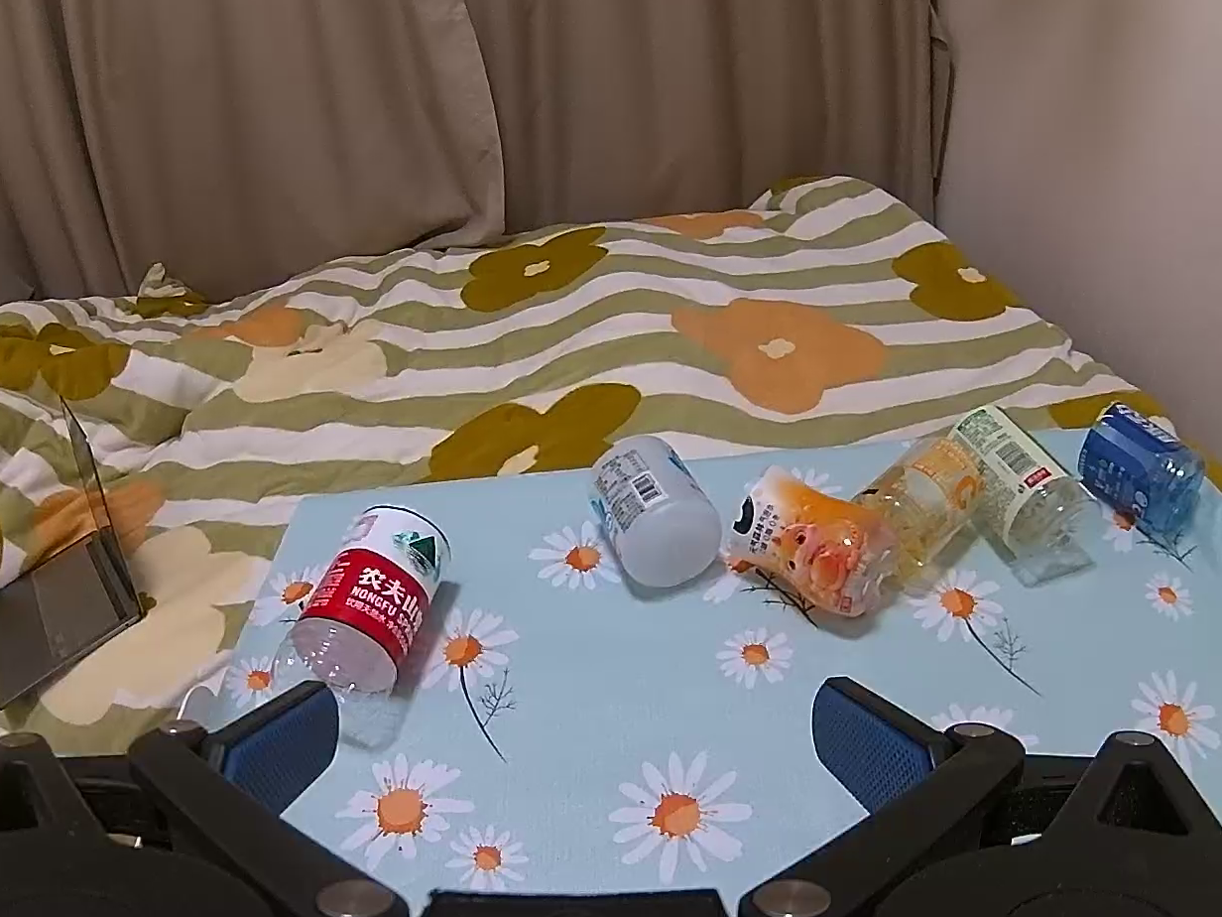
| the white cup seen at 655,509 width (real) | 0.059 m |
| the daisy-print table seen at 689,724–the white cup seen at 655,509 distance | 0.118 m |
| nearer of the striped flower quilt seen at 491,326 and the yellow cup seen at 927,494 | The yellow cup |
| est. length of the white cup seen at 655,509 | 0.093 m |
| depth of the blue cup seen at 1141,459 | 0.394 m |
